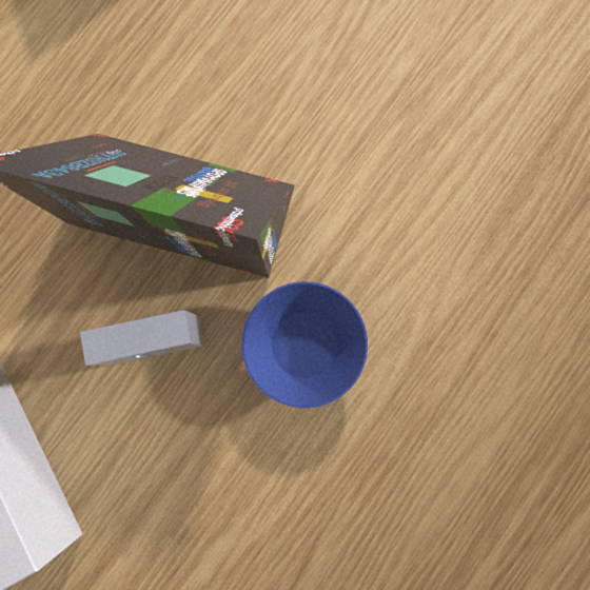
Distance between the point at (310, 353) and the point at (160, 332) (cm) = 10.1
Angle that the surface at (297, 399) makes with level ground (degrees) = 56
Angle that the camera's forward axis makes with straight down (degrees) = 7
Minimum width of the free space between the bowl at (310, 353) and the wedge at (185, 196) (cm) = 1.3
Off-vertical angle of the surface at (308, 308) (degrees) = 37
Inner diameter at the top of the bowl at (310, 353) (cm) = 7.7
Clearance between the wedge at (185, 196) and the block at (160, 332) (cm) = 3.9
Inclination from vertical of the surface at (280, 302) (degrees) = 35
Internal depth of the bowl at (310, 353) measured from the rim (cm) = 2.4
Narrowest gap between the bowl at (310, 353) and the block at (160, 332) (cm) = 2.9
